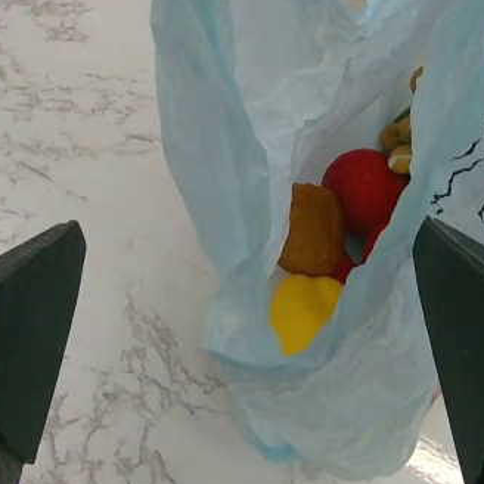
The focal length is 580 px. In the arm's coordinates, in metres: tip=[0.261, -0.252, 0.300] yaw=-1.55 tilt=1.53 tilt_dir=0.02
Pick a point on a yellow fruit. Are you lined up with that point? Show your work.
Yellow fruit: pixel (304, 301)
Where the gripper would land if lowered vertically: (281, 453)
Error right in the picture ≈ 0.021 m
Error up in the picture ≈ 0.089 m
Picture right, in the arm's axes = (cos(yaw), sin(yaw)) = (cos(-1.55), sin(-1.55)) = (0.021, -1.000)
Picture up, in the arm's axes = (-sin(yaw), cos(yaw)) = (1.000, 0.021)
Move = error right × picture right + error up × picture up = 0.021 × (0.021, -1.000) + 0.089 × (1.000, 0.021) = (0.089, -0.019) m
New position = tip + move = (0.261, -0.252) + (0.089, -0.019) = (0.350, -0.271) m
Distance to move = √(0.089² + (-0.019)²) = 0.091 m
Lined up (within 0.02 m)? 0.091 ≥ 0.02, so no
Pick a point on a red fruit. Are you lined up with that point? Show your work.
Red fruit: pixel (359, 176)
Where the gripper would land if lowered vertically: (281, 453)
Error right in the picture ≈ 0.065 m
Error up in the picture ≈ 0.169 m
Picture right, in the arm's axes = (cos(yaw), sin(yaw)) = (cos(-1.55), sin(-1.55)) = (0.021, -1.000)
Picture up, in the arm's axes = (-sin(yaw), cos(yaw)) = (1.000, 0.021)
Move = error right × picture right + error up × picture up = 0.065 × (0.021, -1.000) + 0.169 × (1.000, 0.021) = (0.170, -0.061) m
New position = tip + move = (0.261, -0.252) + (0.170, -0.061) = (0.431, -0.313) m
Distance to move = √(0.170² + (-0.061)²) = 0.181 m
Lined up (within 0.02 m)? 0.181 ≥ 0.02, so no
